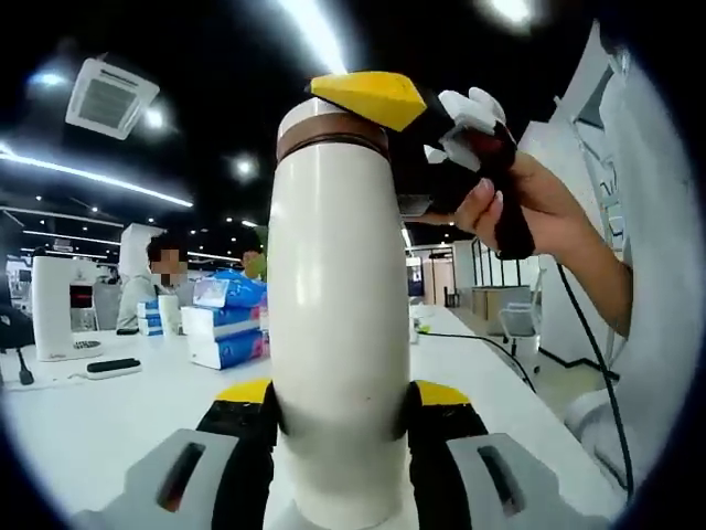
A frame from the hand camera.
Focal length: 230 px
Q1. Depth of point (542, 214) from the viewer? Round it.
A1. 0.15 m

